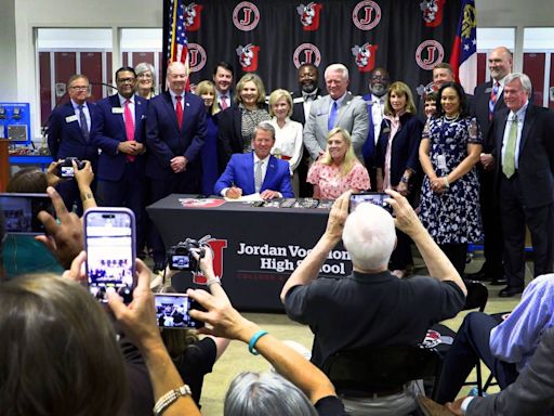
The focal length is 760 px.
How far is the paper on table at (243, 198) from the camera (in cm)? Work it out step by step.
Edges: (225, 200), (260, 197)
Actual span ≈ 23.6 cm
Span in the image = √((260 - 225)² + (200 - 197)²) = 35 px
Distance = focal length · actual span / span in the image = 760 · 23.6 / 35 = 512.5 cm
